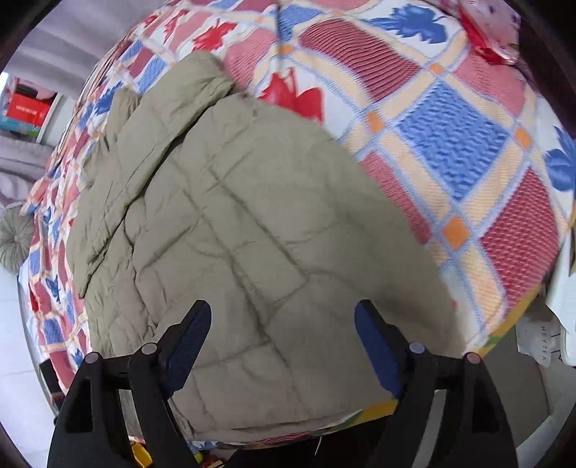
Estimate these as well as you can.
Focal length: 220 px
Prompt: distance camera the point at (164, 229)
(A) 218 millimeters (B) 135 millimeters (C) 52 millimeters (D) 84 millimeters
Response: (A) 218 millimeters

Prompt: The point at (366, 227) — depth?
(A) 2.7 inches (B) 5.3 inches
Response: (B) 5.3 inches

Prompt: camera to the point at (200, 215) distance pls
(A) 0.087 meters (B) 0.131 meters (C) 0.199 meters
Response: (C) 0.199 meters

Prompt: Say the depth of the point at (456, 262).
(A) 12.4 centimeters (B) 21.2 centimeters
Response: (A) 12.4 centimeters

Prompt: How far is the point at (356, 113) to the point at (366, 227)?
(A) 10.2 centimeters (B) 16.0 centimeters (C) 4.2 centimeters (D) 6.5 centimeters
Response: (A) 10.2 centimeters

